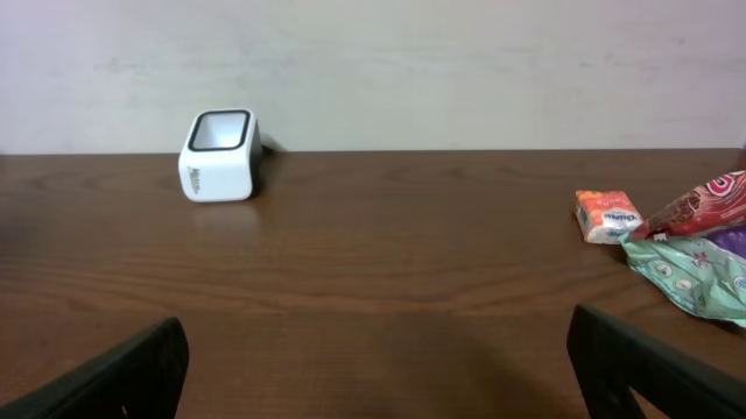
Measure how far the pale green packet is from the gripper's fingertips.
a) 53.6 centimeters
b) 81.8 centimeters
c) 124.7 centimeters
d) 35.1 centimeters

d) 35.1 centimeters

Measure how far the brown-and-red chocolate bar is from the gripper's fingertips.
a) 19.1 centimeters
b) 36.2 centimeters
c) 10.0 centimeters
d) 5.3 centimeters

b) 36.2 centimeters

